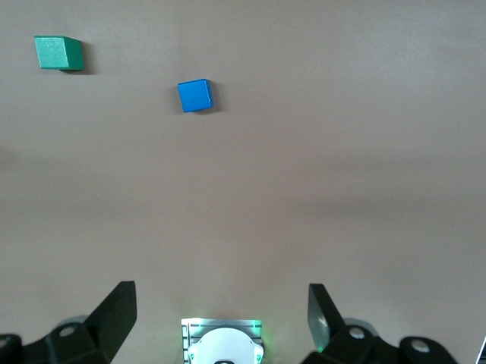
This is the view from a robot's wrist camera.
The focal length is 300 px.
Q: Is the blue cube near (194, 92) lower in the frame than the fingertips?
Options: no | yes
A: no
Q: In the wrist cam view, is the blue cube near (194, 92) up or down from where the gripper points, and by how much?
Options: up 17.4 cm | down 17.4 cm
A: up 17.4 cm
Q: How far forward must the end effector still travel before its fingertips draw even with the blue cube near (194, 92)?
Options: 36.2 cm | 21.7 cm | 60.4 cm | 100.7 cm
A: 36.2 cm
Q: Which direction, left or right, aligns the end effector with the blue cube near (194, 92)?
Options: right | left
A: left
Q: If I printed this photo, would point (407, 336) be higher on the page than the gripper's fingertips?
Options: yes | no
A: no
